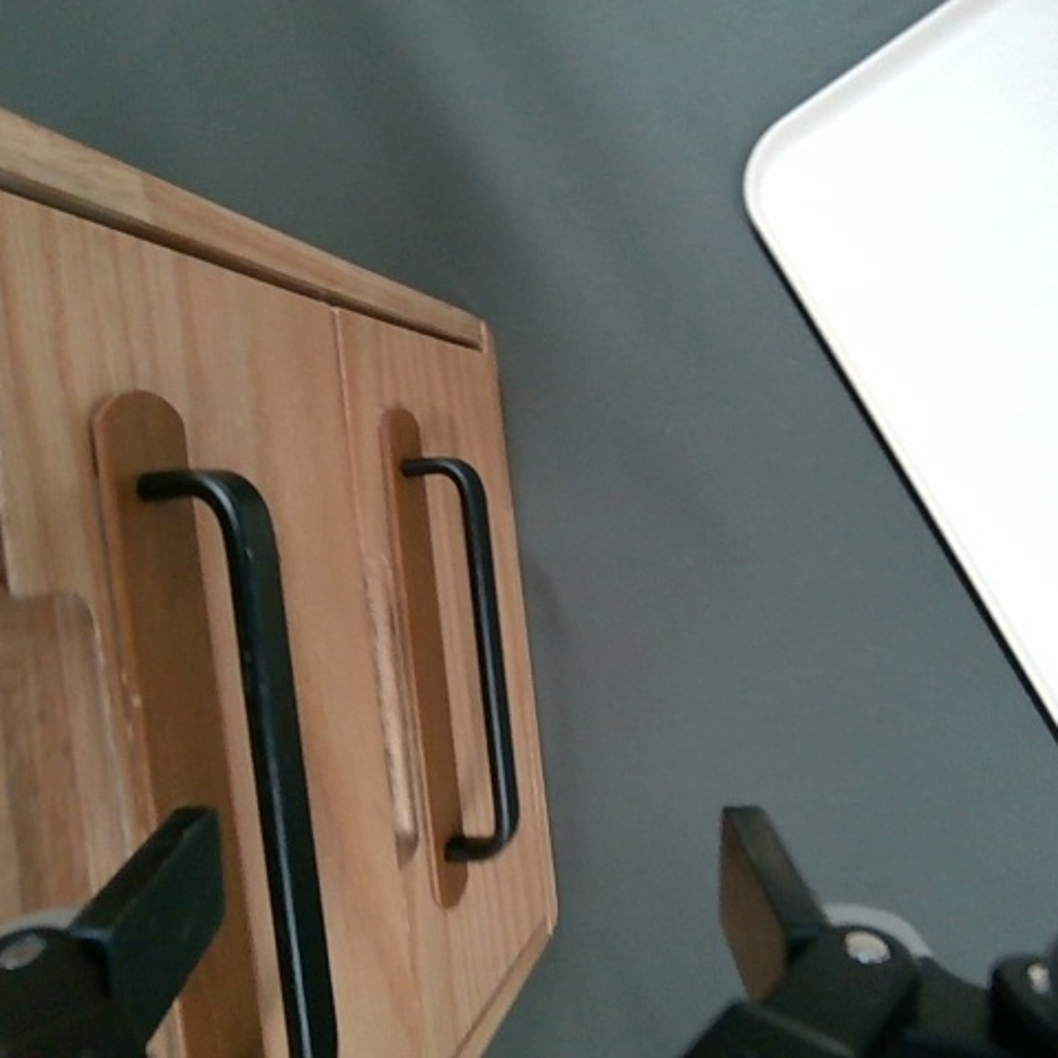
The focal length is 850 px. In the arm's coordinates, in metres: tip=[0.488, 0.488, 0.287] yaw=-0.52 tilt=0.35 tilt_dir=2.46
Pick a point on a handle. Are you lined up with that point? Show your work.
Handle: pixel (243, 516)
Going straight down, the gripper lands at: (703, 585)
Gap right in the picture ≈ -0.069 m
Gap up in the picture ≈ 0.054 m
Picture right, in the arm's axes = (cos(yaw), sin(yaw)) = (cos(-0.52), sin(-0.52)) = (0.868, -0.497)
Picture up, in the arm's axes = (-sin(yaw), cos(yaw)) = (0.497, 0.868)
Move = gap right · picture right + gap up · picture up = -0.069 · (0.868, -0.497) + 0.054 · (0.497, 0.868) = (-0.033, 0.081) m
New position = tip + move = (0.488, 0.488) + (-0.033, 0.081) = (0.455, 0.569) m
Length of the move = √((-0.033)² + 0.081²) = 0.087 m
Lined up (within 0.02 m)? 0.087 ≥ 0.02, so no
